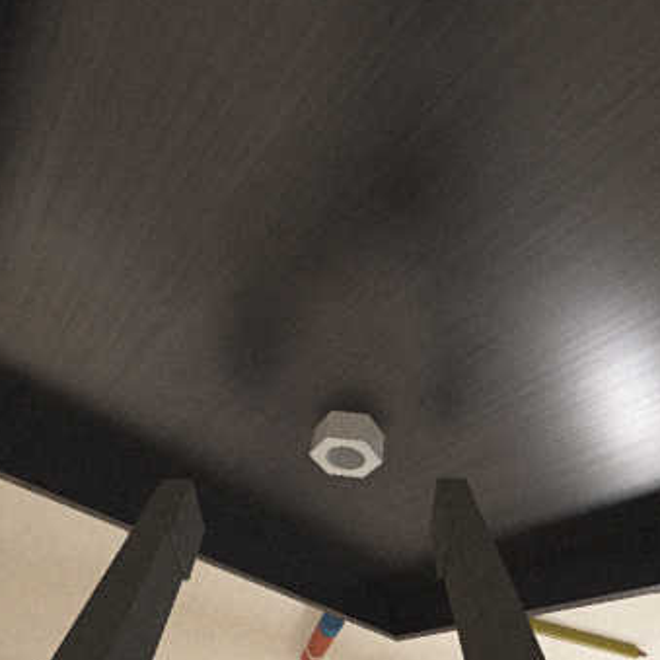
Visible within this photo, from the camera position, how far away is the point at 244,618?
302mm

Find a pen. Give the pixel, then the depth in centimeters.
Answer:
(585, 639), 22.7 centimeters

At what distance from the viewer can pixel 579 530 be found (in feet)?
0.52

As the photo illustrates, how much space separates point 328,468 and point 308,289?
62 millimetres

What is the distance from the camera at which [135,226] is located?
0.346 feet

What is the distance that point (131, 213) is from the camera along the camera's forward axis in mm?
103

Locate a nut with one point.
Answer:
(351,435)

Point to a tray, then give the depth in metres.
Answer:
[382, 176], 0.088 metres

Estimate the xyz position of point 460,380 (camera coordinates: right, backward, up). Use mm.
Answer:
(36, -120, -14)

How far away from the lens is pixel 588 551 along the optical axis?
16.0 cm

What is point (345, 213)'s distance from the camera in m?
0.09

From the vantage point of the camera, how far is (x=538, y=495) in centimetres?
14.9

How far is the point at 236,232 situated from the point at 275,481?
104 millimetres

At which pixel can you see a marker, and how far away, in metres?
(320, 643), 0.271 metres

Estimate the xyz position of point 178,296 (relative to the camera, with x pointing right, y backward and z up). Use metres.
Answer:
(-0.038, -0.117, 0.008)

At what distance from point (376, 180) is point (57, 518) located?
0.24 m

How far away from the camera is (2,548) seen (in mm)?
276
